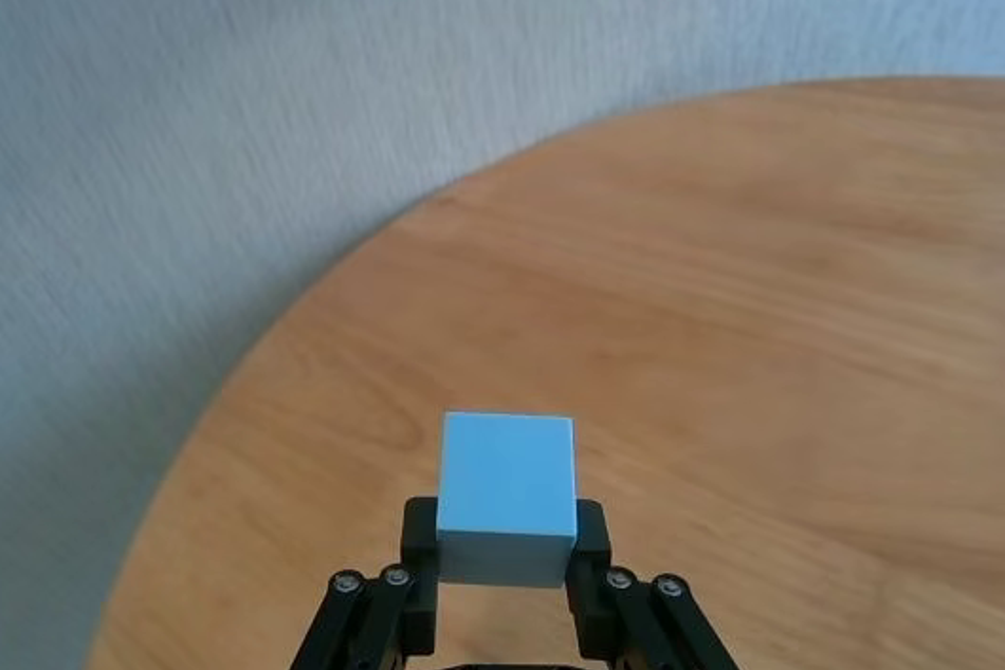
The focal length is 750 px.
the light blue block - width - 3 cm
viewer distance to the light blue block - 15 cm
